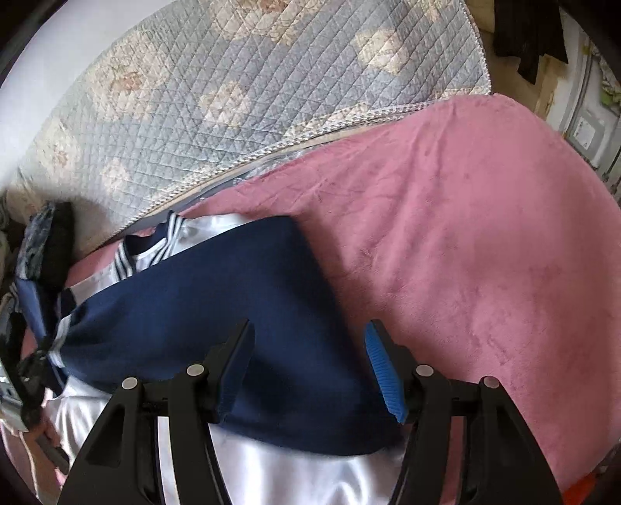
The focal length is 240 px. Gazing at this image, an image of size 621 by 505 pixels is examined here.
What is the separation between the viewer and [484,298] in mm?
165

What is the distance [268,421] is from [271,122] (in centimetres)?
41.2

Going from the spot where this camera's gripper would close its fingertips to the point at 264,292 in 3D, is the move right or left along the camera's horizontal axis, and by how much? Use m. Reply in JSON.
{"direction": "left", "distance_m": 0.039}

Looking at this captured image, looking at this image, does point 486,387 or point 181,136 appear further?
point 181,136

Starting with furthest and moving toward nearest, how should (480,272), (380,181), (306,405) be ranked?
(380,181), (480,272), (306,405)

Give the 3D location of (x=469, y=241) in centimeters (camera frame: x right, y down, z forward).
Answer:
(14.8, -2.0, 18.7)

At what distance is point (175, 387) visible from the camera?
0.210 ft

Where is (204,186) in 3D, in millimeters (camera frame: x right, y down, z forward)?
(-185, -133, 378)

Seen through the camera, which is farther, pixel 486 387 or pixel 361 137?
pixel 361 137

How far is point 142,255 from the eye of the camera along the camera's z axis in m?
0.32

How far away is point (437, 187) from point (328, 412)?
234 mm

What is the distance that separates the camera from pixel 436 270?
0.19 m

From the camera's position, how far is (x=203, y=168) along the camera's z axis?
0.37m

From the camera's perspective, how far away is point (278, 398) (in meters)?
0.16

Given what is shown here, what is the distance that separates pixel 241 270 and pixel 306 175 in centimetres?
18.7

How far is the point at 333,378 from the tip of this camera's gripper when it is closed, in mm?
57

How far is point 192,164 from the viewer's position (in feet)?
1.21

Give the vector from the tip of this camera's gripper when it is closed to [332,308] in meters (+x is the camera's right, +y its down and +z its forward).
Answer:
(0.017, 0.001, 0.065)

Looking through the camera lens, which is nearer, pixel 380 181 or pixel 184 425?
pixel 184 425

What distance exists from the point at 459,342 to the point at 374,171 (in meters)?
0.22

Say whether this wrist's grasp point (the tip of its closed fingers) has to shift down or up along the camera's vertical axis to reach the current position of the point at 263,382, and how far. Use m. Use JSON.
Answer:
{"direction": "down", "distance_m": 0.055}

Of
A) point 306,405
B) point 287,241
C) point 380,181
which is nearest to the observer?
point 306,405

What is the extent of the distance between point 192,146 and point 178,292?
296 millimetres

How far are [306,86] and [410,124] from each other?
181 millimetres

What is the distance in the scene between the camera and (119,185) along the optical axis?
14.73 inches

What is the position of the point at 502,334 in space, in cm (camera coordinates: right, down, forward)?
(15.9, 5.9, 14.4)

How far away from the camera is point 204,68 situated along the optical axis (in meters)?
0.28
